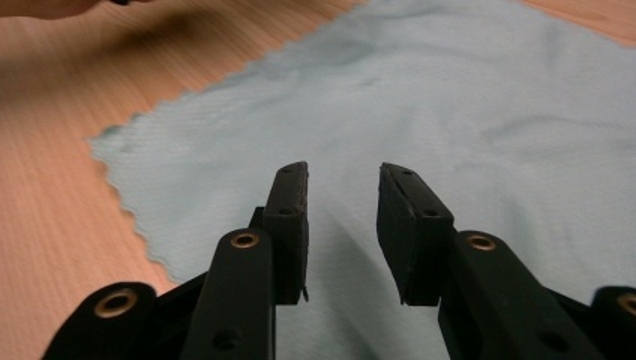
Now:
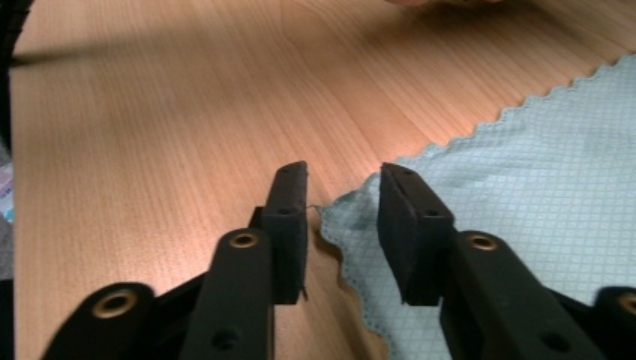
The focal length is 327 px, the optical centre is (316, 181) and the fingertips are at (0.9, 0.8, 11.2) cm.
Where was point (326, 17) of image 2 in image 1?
[135, 29]
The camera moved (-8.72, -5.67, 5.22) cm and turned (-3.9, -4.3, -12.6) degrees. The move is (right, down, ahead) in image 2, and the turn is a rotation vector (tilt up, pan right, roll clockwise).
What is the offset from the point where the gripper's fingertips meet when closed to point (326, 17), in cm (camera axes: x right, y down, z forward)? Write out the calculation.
Match in image 1: (135, 29)
Lens distortion: small
Without the rotation = (135, 29) rotated by (3.9, 4.3, 12.6) degrees = (199, -27)
Shift in x = 199 - 326 = -127 px
Pixels from centre = 199 - 316 = -117 px
Depth = (focal length * move right - pixels from centre * move ahead) / shift = (327 * (-8.72) - (-117) * 5.22) / (-127) = (-2851.44 - (-610.74)) / (-127) = -2240.7 / (-127) = 17.6 cm
Right of the camera = (x - centre x) * depth / focal length = (326 - 316) * 17.6 / 327 = 0.5 cm
Down from the camera = (y - centre y) * depth / focal length = (17 - 181) * 17.6 / 327 = -8.8 cm
From the fingertips = (right, down, depth) - fingertips = (0.5, -8.8, 17.6) - (0.9, 0.8, 11.2) = (-0.4, -9.6, 6.4) cm
Is that point where the fingertips would close? no
